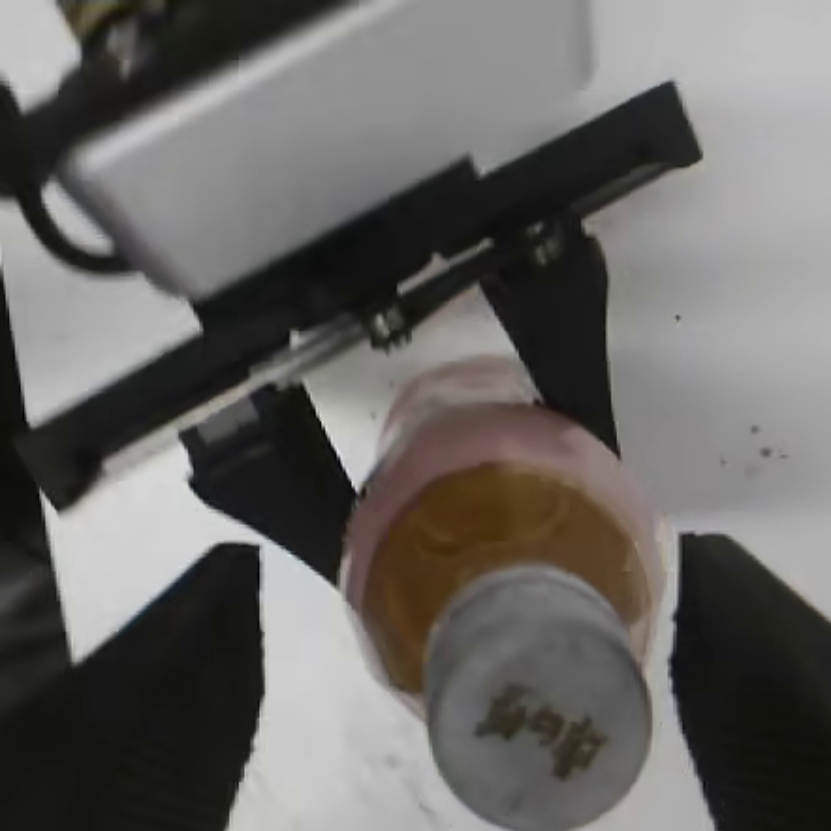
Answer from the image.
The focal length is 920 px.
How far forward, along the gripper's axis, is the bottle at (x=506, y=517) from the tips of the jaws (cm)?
2.4 cm.
